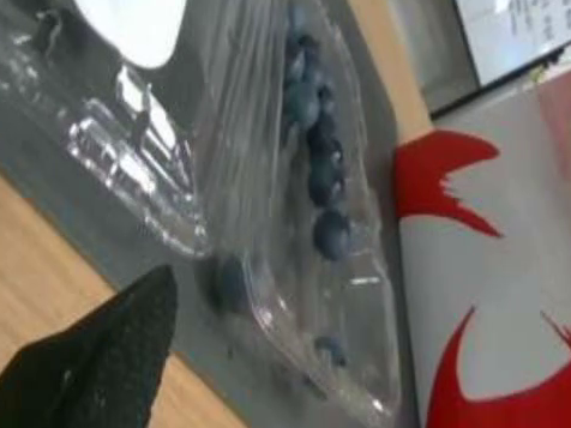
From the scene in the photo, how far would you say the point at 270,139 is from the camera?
10.42 inches

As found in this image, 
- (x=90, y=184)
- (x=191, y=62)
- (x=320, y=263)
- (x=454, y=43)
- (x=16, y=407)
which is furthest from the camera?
(x=454, y=43)

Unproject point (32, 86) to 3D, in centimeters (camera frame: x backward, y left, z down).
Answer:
(-15.1, 6.0, -2.3)

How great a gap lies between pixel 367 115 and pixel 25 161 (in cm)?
34.4

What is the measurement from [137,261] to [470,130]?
404mm

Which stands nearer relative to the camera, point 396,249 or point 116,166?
point 116,166

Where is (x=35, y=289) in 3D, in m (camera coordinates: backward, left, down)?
(-0.137, 0.054, 0.012)

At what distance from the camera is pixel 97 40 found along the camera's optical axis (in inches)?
6.92

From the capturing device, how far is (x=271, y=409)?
20.8cm

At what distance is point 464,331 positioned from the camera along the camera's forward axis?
0.396 m

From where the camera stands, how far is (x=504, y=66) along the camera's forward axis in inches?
117.72

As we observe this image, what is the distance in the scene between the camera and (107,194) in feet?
0.538

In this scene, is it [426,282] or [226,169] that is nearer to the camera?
[226,169]

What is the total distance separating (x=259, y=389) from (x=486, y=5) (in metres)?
2.896

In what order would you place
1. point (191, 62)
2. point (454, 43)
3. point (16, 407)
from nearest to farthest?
1. point (16, 407)
2. point (191, 62)
3. point (454, 43)

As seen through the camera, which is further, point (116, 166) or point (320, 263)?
point (320, 263)

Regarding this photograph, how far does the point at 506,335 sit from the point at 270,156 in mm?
210

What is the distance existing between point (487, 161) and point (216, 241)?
1.099ft

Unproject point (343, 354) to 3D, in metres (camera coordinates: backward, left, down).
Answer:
(-0.270, -0.028, 0.049)

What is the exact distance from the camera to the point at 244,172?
235 millimetres

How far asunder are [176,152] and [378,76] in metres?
0.372

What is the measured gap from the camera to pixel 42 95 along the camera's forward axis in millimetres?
152

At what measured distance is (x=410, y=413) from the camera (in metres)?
0.357
